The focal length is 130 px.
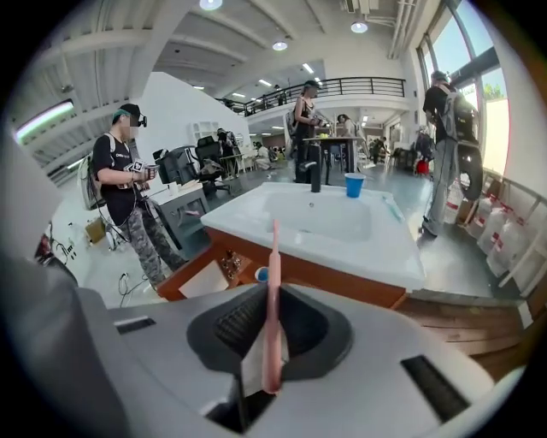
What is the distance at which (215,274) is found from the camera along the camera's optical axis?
46.7 cm

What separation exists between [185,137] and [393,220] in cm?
421.5

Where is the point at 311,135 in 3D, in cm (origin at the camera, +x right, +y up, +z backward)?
(47.5, 109.3, -148.6)

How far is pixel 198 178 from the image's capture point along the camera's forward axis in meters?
2.176

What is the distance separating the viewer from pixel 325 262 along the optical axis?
222 millimetres

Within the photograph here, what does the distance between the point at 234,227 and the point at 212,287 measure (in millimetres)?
317

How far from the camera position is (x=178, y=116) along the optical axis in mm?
2304

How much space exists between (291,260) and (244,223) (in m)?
0.169

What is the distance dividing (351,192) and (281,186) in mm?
324

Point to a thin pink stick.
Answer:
(274,257)

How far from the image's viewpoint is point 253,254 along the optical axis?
1.098 ft

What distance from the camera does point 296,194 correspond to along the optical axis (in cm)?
52.7

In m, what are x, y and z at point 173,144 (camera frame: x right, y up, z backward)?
(-2.541, 1.858, -2.434)

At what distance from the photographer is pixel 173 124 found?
2.286 m

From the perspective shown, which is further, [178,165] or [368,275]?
[178,165]

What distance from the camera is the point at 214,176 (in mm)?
2145

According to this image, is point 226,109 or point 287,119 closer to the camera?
point 287,119
